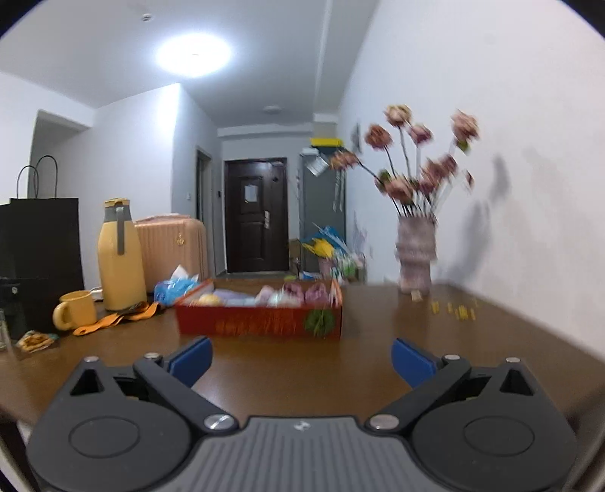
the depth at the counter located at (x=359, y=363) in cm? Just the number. 41.2
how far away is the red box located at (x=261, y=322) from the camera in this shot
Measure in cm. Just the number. 50.2
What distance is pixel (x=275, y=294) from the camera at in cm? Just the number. 64.0
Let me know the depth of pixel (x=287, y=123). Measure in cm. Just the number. 431.8
